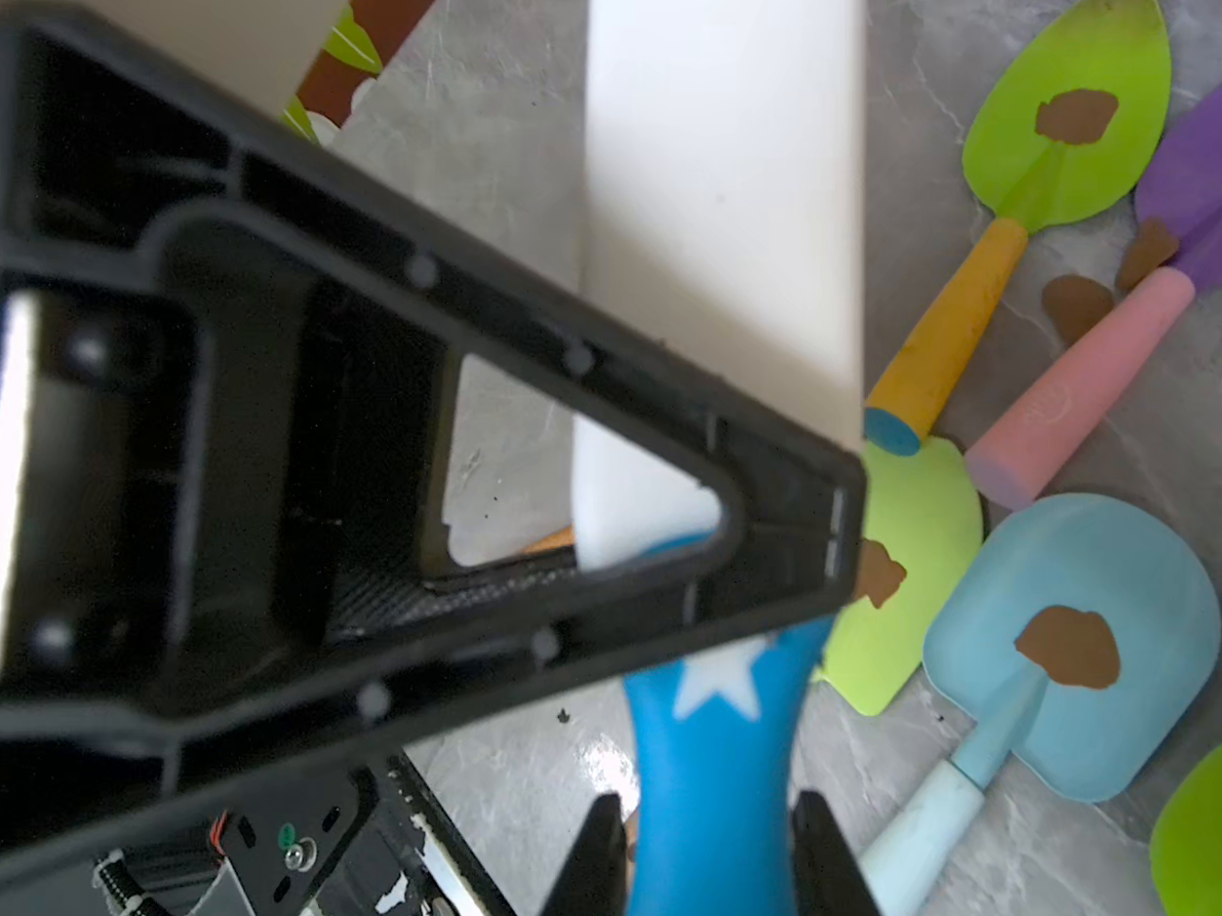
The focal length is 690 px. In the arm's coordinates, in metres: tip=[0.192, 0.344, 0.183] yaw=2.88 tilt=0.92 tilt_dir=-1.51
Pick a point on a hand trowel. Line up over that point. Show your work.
Hand trowel: pixel (709, 787)
Going straight down, the gripper lands at: (888, 785)
Gap right in the image ≈ 0.011 m, after correcting for the viewing angle (in raw pixels, the point is left of the landing spot)
Gap up in the image ≈ 0.007 m
Image right, in the arm's axes = (cos(yaw), sin(yaw)) = (cos(2.88), sin(2.88)) = (-0.966, 0.259)
Image up, in the arm's axes = (-sin(yaw), cos(yaw)) = (-0.259, -0.966)
Move = gap right * image right + gap up * image up = 0.011 * (-0.966, 0.259) + 0.007 * (-0.259, -0.966) = (-0.012, -0.004) m
Goal = tip + move = (0.192, 0.344) + (-0.012, -0.004) = (0.180, 0.340) m
Length of the move = sqrt((-0.012)^2 + (-0.004)^2) = 0.013 m
Lined up before the move (within 0.02 m)? 0.013 < 0.02, so yes
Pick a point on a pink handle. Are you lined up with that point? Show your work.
Pink handle: pixel (1071, 384)
Going straight down, the gripper lands at: (888, 785)
Gap right in the image ≈ 0.076 m
Gap up in the image ≈ 0.119 m
Image right, in the arm's axes = (cos(yaw), sin(yaw)) = (cos(2.88), sin(2.88)) = (-0.966, 0.259)
Image up, in the arm's axes = (-sin(yaw), cos(yaw)) = (-0.259, -0.966)
Move = gap right * image right + gap up * image up = 0.076 * (-0.966, 0.259) + 0.119 * (-0.259, -0.966) = (-0.104, -0.095) m
Goal = tip + move = (0.192, 0.344) + (-0.104, -0.095) = (0.088, 0.249) m
Length of the move = sqrt((-0.104)^2 + (-0.095)^2) = 0.141 m
Lined up (within 0.02 m)? 0.141 >= 0.02, so no
